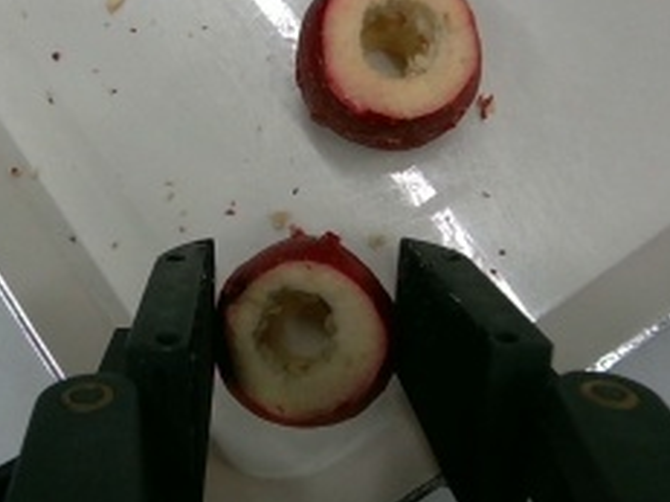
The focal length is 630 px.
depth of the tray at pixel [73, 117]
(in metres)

0.122 metres or so.

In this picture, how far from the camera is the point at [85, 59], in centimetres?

Roughly 12.2 centimetres from the viewpoint.

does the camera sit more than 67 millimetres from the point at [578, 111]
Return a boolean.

true

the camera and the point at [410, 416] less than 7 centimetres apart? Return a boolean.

false

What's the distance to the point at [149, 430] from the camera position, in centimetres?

Its depth is about 6.9 centimetres.

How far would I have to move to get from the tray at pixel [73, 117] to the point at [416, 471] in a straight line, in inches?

About 3.6 inches.

